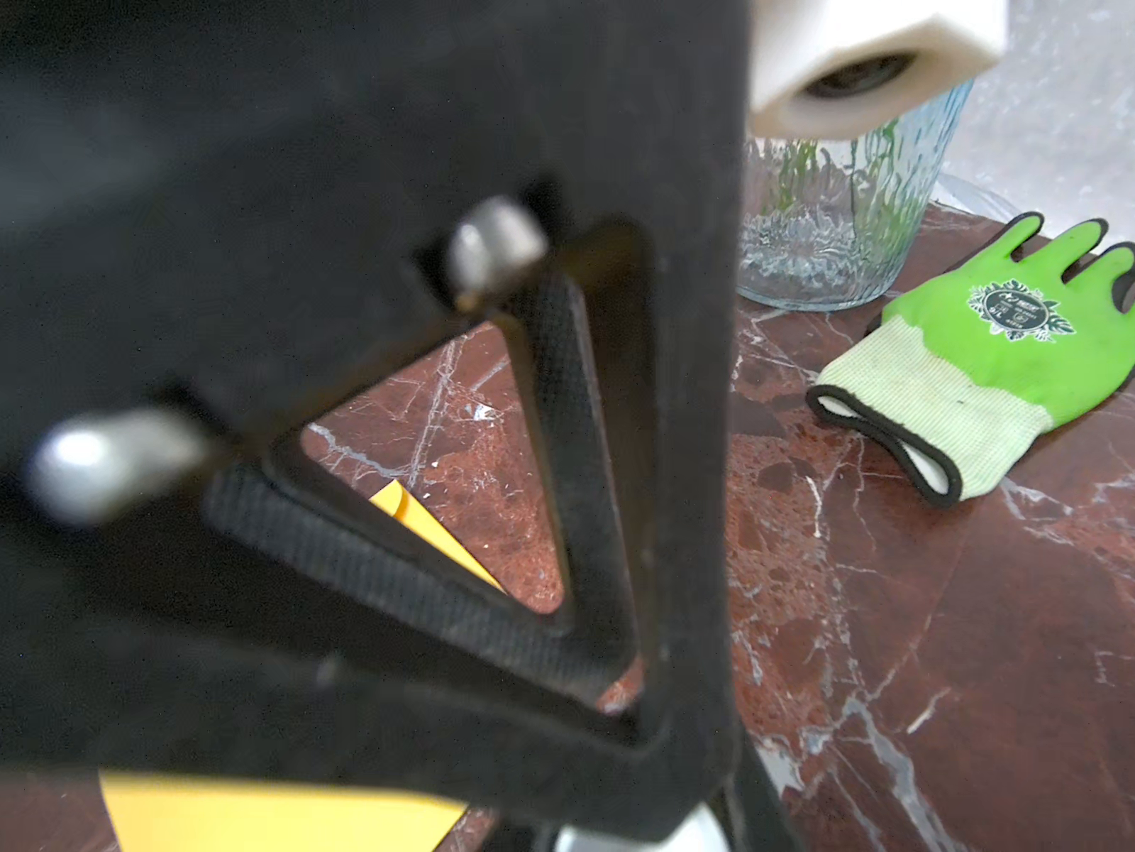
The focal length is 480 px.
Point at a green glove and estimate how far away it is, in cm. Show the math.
Position in the image: (1000, 350)
Edge pixels: (940, 276), (1058, 425)
Span in pixels = √((1058 - 940)² + (425 - 276)²) = 190 px
Actual span ≈ 9.4 cm
Distance from the camera = focal length · actual span / span in pixels = 480 · 9.4 / 190 = 23.7 cm
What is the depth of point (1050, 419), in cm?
19.9
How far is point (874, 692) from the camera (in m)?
0.150
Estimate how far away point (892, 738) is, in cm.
14.2
